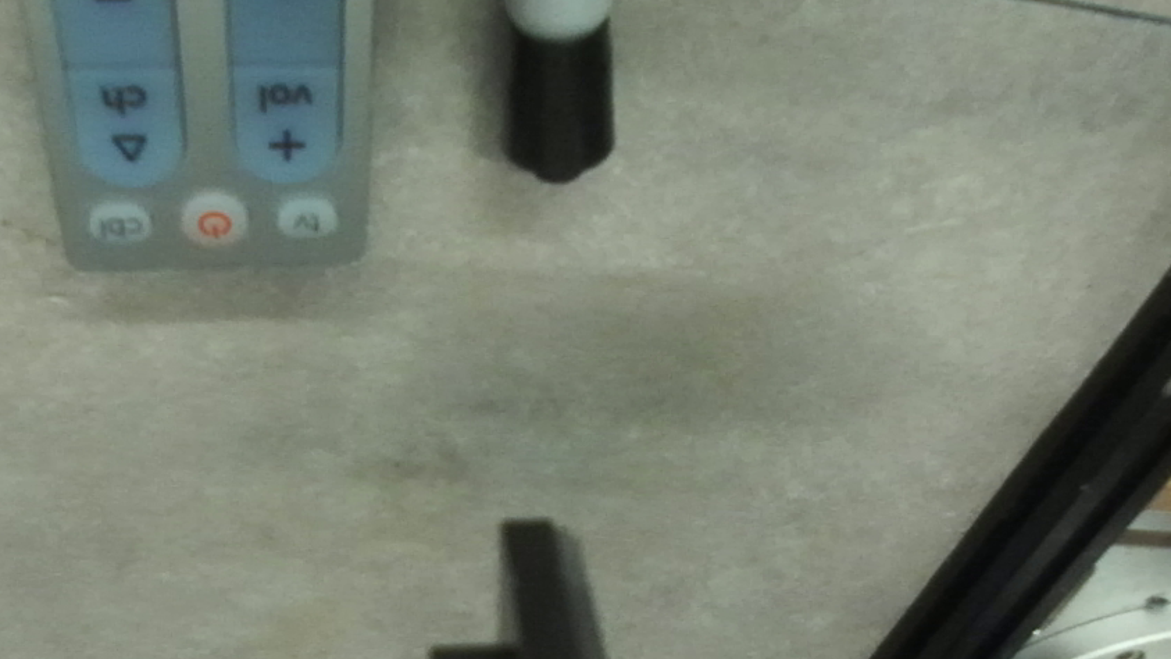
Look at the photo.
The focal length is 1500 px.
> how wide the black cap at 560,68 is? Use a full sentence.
In reality, the black cap at 560,68 is 16 mm wide.
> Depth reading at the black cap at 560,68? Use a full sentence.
The black cap at 560,68 is at a depth of 221 mm.
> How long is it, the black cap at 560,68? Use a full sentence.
End to end, the black cap at 560,68 spans about 22 mm.
